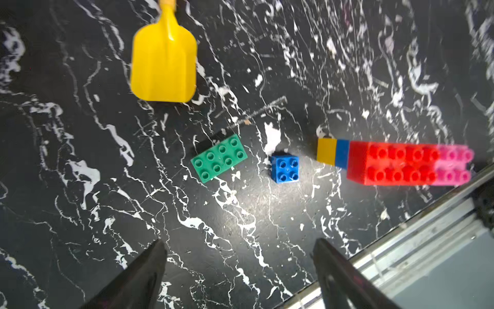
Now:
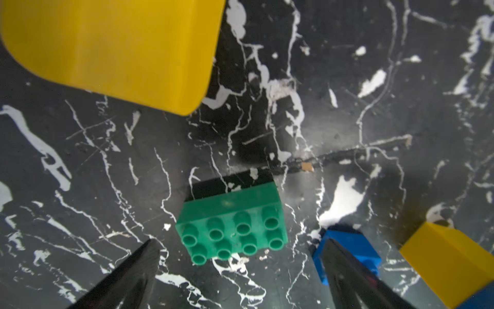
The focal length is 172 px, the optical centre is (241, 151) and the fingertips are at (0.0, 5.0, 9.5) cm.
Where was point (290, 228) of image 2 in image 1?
[251, 159]
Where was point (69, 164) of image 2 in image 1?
[133, 148]
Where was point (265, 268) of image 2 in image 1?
[248, 196]
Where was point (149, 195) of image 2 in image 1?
[174, 157]
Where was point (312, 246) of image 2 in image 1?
[269, 170]
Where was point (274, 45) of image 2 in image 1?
[216, 75]
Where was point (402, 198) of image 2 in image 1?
[299, 128]
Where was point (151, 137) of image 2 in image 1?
[173, 124]
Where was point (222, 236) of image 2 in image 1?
[214, 157]
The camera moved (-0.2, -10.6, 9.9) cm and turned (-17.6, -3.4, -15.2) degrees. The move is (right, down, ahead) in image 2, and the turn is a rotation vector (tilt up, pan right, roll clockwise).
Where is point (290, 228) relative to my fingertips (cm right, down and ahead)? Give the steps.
Match in image 1: (251, 159)
Lens distortion: small
Without the rotation = (251, 159) rotated by (17.6, 3.4, 15.2) degrees = (266, 110)
Disparity in y = 110 − 228 = -118 px
Pixels from centre = 110 − 151 = -41 px
Depth = (focal length × move down − pixels from centre × move ahead) / disparity = (172 × (-10.6) − (-41) × 9.9) / (-118) = (-1823.2 − (-405.9)) / (-118) = -1417.3 / (-118) = 12.0 cm
Right of the camera ≈ 3.4 cm
Down from the camera ≈ 5.0 cm
Offset = (right, down, depth) − fingertips = (3.4, 5.0, 12.0) − (0.0, 5.0, 9.5) = (3.4, 0.0, 2.5) cm
If I closed now, would that point be between the fingertips? no
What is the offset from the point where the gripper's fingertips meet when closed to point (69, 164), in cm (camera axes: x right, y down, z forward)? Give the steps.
Match in image 1: (133, 148)
Lens distortion: small
Without the rotation = (133, 148) rotated by (17.6, 3.4, 15.2) degrees = (151, 66)
Disparity in y = 66 − 164 = -98 px
Pixels from centre = 66 − 151 = -85 px
Depth = (focal length × move down − pixels from centre × move ahead) / disparity = (172 × (-10.6) − (-85) × 9.9) / (-98) = (-1823.2 − (-841.5)) / (-98) = -981.7 / (-98) = 10.0 cm
Right of the camera = (x − centre x) × depth / focal length = (69 − 241) × 10.0 / 172 = -10.0 cm
Down from the camera = (y − centre y) × depth / focal length = (164 − 151) × 10.0 / 172 = 0.8 cm
Offset = (right, down, depth) − fingertips = (-10.0, 0.8, 10.0) − (0.0, 5.0, 9.5) = (-10.0, -4.2, 0.5) cm
If I closed now, would that point be between the fingertips? no
